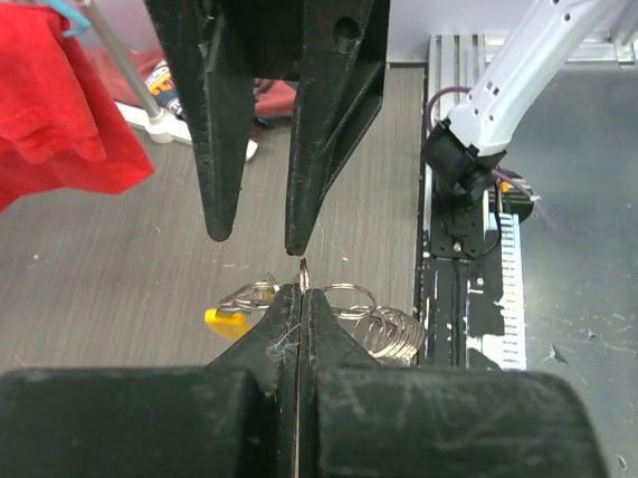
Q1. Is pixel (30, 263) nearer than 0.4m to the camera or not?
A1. no

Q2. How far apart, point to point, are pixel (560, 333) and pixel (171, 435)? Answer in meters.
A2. Straight line: 0.607m.

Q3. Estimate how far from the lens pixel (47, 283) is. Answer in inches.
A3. Pixel (47, 283) sits about 26.2in away.

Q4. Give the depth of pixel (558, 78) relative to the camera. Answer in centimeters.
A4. The camera is 69.9cm from pixel (558, 78).

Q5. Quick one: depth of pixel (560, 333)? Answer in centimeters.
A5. Maybe 54.5cm.

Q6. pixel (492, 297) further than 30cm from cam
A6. yes

